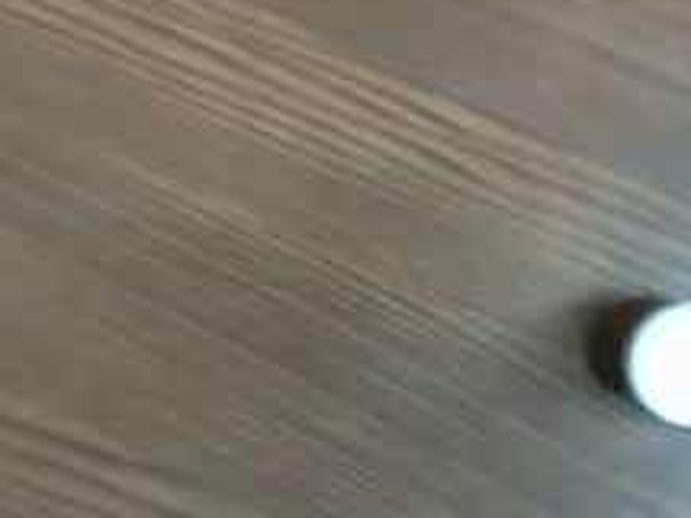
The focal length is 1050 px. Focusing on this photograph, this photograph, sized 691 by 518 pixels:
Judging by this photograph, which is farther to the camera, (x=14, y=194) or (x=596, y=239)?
(x=14, y=194)

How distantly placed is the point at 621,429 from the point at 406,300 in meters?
0.09

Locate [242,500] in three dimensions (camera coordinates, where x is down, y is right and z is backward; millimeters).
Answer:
(86, -35, -382)

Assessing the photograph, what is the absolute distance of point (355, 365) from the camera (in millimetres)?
378

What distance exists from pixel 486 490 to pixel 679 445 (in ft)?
0.23

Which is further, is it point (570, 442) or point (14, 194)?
point (14, 194)

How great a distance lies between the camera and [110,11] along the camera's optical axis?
0.41m

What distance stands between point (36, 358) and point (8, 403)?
0.063ft

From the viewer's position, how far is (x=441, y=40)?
0.38 meters

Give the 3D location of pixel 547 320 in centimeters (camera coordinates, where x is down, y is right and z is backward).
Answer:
(2.2, 7.2, -36.3)

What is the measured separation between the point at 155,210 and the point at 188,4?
7.8 centimetres

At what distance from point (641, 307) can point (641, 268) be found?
14 mm

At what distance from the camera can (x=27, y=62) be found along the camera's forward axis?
41.6 cm

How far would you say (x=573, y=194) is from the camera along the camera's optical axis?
0.37m

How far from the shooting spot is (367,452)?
374mm

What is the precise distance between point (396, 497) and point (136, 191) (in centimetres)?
14.7

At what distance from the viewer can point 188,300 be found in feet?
1.29

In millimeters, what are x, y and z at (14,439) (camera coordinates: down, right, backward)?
(65, -117, -403)

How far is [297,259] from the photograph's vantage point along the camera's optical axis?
0.39m

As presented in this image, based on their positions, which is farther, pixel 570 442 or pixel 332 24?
pixel 332 24

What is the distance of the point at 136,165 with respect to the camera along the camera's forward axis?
1.321 ft
